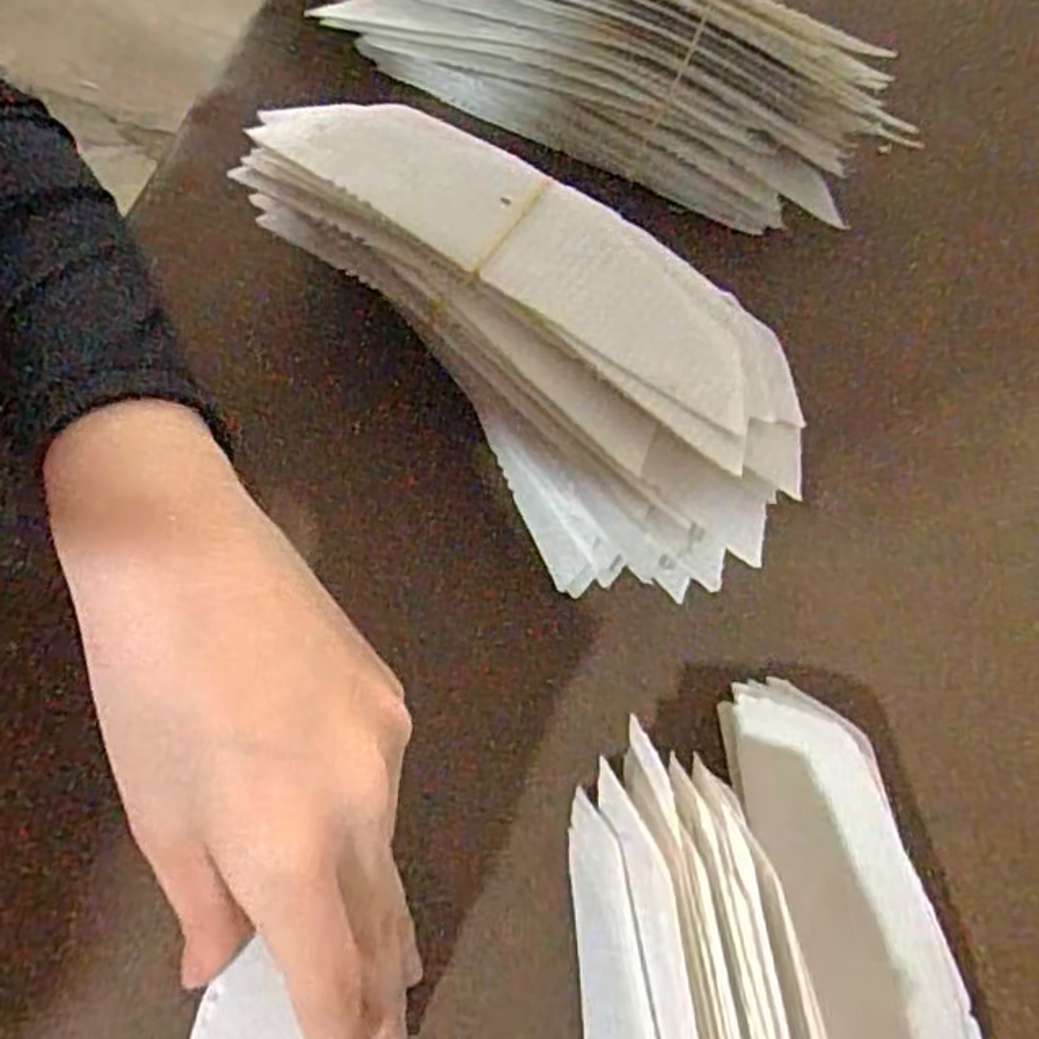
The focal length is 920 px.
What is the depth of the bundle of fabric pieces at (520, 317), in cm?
32.3
